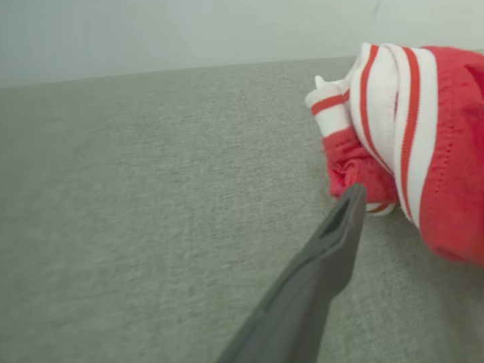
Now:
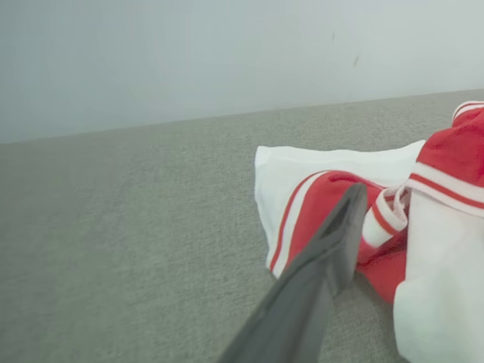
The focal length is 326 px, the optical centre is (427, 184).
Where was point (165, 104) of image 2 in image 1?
[160, 53]
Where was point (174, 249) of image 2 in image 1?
[128, 240]
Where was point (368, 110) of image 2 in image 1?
hidden
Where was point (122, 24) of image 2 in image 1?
out of view
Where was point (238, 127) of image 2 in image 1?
[232, 79]
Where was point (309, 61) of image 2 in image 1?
[324, 7]
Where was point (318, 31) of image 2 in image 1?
out of view
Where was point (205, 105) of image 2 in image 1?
[205, 55]
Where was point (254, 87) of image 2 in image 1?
[261, 37]
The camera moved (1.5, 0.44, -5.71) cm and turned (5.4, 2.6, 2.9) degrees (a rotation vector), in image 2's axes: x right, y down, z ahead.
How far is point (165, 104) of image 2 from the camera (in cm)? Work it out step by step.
Match in image 1: (160, 53)
Lens distortion: too large to triangulate
Estimated depth ~ 41.3 cm
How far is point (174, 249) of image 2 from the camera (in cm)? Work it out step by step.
Match in image 1: (128, 240)
Lens distortion: too large to triangulate
Estimated depth ~ 17.4 cm
